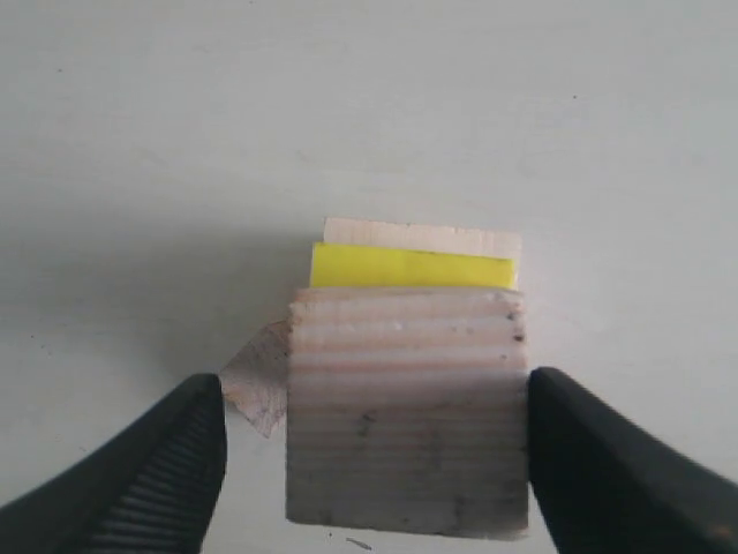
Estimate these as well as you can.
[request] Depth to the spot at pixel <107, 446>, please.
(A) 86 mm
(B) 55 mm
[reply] A
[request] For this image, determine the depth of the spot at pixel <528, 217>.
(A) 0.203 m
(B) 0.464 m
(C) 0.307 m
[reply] C
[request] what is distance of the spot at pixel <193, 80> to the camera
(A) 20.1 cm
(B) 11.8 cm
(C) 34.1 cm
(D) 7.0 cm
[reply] C
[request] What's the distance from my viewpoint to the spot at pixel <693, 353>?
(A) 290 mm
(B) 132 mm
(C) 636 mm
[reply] A
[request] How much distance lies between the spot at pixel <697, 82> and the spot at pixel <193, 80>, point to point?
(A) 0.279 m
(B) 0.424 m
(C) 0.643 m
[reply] A
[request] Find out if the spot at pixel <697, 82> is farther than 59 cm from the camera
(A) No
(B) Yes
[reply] A
